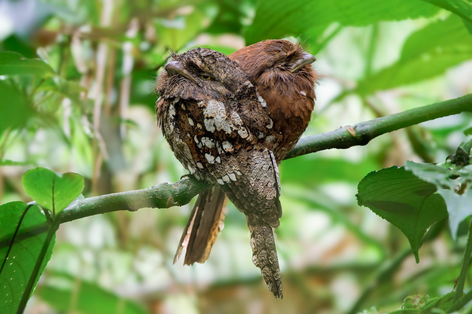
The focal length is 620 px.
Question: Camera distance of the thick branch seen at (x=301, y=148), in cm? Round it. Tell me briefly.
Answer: Estimated at 56cm.

